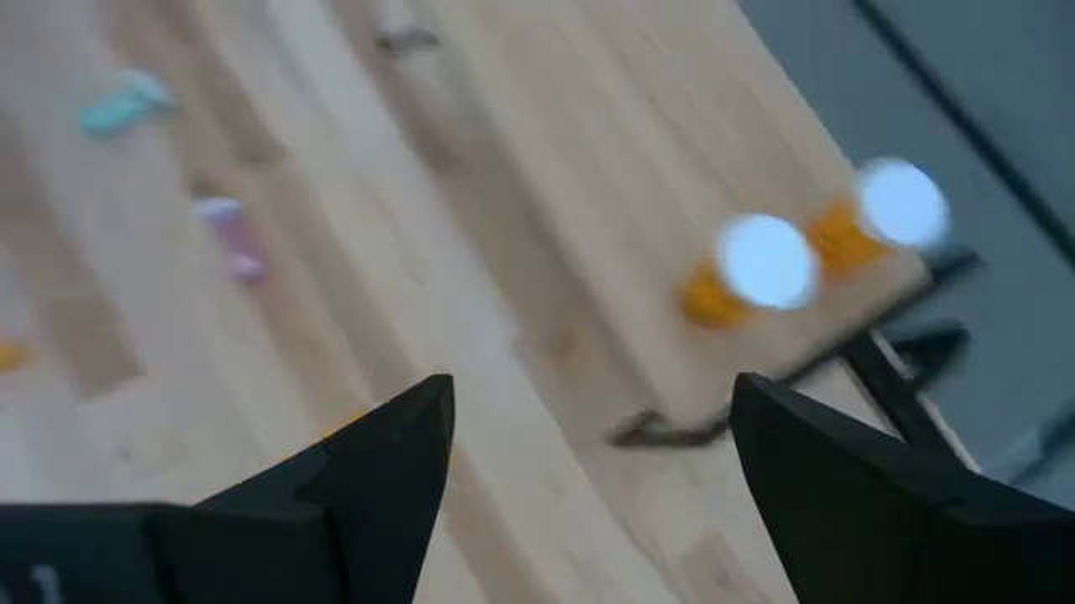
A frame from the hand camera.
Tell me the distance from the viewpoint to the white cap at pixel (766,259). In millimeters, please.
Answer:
251mm
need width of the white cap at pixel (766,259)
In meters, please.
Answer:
0.05m
